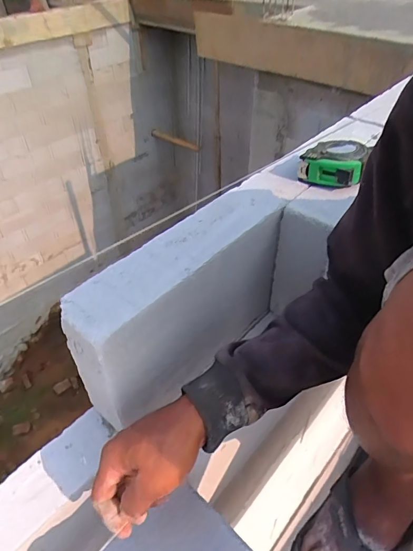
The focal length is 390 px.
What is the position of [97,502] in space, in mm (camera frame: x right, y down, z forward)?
(-97, 200, 345)

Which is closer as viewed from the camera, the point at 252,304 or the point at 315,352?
the point at 315,352

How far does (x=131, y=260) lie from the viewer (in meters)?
0.424

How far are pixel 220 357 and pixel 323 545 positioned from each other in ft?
0.920

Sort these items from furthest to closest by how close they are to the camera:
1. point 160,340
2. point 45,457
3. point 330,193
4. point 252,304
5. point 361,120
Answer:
point 361,120, point 252,304, point 330,193, point 45,457, point 160,340

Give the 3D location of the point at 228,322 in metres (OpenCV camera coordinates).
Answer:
(0.031, 0.065, 0.541)

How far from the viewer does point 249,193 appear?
1.713 ft

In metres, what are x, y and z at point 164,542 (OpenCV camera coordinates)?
(-0.038, 0.245, 0.358)

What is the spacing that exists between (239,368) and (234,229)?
173 mm

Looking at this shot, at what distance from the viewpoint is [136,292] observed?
387mm

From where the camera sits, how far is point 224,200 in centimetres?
50.8

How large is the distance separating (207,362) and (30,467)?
0.247m

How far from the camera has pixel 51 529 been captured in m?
0.437

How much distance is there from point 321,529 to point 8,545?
35.1 centimetres

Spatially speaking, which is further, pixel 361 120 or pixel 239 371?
pixel 361 120

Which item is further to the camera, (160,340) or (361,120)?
(361,120)

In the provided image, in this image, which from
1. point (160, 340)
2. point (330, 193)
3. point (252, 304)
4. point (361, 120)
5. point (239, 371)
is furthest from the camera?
point (361, 120)

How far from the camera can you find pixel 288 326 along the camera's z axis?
388mm

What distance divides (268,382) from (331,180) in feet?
0.963

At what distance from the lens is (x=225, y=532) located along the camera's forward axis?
0.319 metres

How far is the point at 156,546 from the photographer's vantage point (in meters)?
0.360

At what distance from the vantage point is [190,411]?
0.338 meters

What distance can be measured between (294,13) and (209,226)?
2537mm
